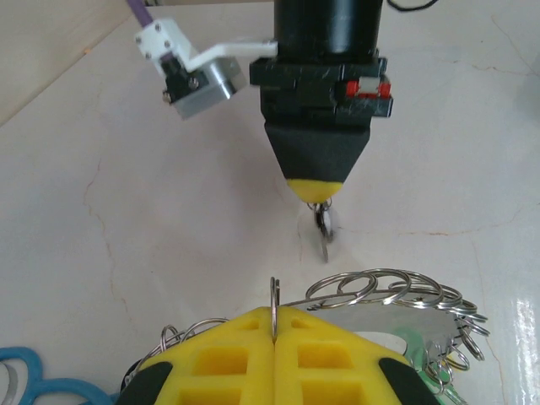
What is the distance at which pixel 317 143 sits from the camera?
0.609 ft

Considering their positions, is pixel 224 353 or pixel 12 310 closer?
pixel 224 353

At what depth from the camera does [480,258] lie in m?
0.241

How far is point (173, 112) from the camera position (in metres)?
0.426

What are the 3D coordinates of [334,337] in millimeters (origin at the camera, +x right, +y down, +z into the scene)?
(14, 30, 72)

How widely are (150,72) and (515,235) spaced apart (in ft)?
1.640

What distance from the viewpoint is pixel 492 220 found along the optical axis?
0.847ft

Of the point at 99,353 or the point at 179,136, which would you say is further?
the point at 179,136

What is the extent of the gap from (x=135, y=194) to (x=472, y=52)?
1.389 feet

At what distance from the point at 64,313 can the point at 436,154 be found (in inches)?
14.00

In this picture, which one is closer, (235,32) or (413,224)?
(413,224)

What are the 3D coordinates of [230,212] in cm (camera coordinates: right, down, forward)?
(-3.7, 0.9, 30.9)

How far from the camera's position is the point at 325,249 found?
0.875 feet

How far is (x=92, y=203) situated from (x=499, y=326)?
0.371m

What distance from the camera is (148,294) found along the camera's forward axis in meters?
0.270

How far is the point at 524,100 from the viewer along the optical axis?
0.332 metres

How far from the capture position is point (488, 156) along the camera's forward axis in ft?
0.976
